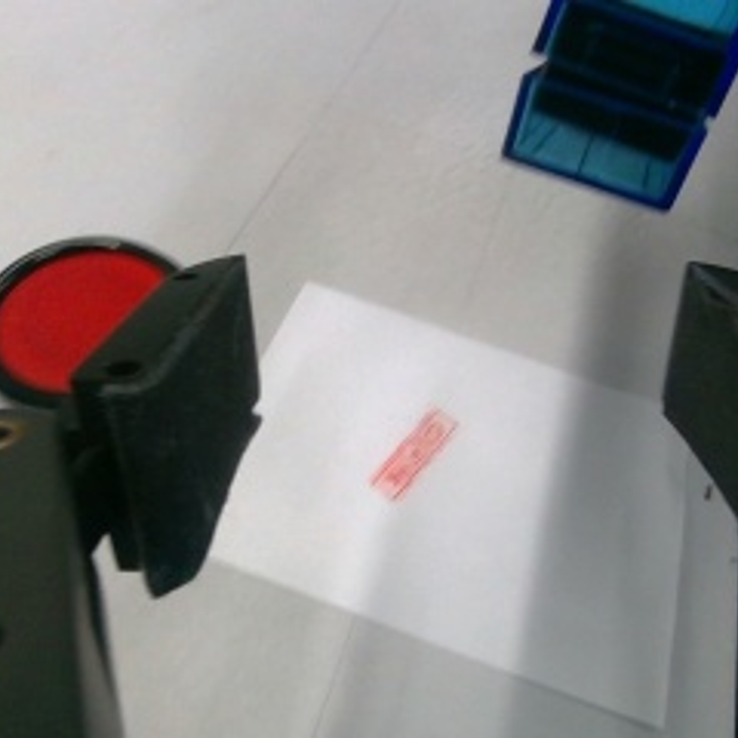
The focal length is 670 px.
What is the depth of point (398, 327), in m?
0.243
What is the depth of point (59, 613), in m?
0.055
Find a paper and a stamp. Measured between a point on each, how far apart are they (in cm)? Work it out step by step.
Paper: pixel (505, 555), depth ≈ 20.1 cm
Stamp: pixel (419, 447), depth ≈ 21.7 cm
Difference in the image plane ≈ 4.0 cm
Depth difference = 21.7 - 20.1 = 1.6 cm
Distance = √(difference in the image plane² + depth difference²) = √(4.0² + 1.6²) = 4.3 cm
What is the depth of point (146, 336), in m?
0.088
